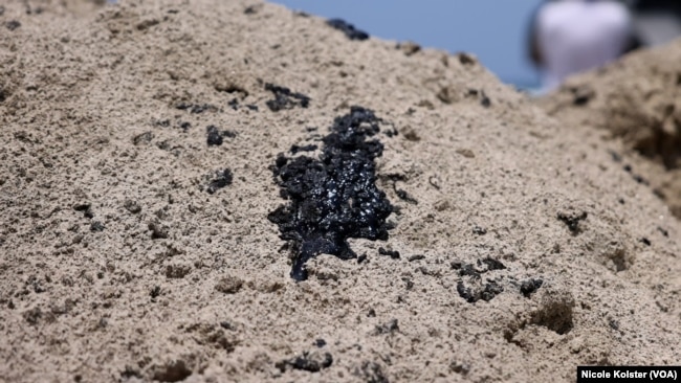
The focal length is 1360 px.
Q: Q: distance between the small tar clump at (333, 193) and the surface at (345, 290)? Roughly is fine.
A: Roughly 85 millimeters in a straight line.
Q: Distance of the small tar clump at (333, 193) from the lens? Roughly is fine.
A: I'd say 812 millimeters.
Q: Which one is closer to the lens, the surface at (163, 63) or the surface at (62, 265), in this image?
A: The surface at (62, 265) is the nearer one.
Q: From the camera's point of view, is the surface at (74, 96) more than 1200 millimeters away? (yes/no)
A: no
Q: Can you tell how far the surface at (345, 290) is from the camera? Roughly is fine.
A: The depth is 746 millimeters.
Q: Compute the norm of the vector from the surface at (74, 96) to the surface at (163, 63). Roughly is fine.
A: 70 millimeters or so.
